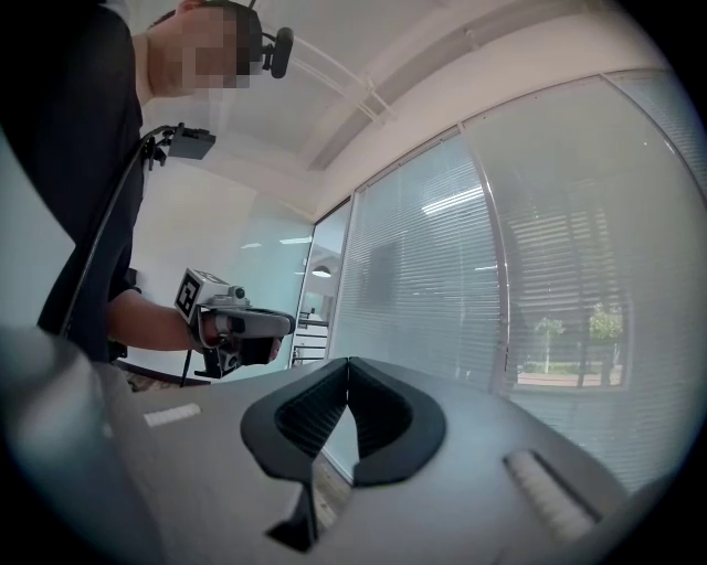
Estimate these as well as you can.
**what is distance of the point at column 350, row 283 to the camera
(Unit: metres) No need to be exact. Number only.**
1.18

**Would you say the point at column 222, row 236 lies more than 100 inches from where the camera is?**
No.

